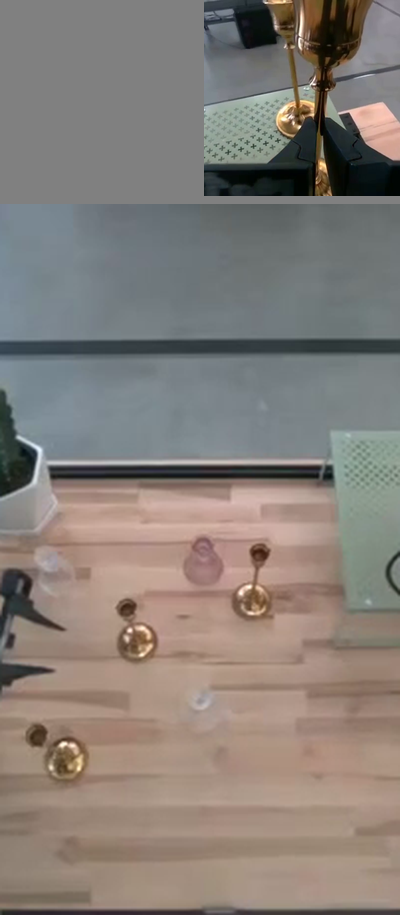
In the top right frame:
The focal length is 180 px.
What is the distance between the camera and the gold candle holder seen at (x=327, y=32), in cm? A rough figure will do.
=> 8
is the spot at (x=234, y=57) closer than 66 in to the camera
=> nope
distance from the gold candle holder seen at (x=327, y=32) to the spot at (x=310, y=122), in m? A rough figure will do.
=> 0.05
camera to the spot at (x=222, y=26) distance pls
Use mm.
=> 3108
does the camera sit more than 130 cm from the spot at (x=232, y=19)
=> yep
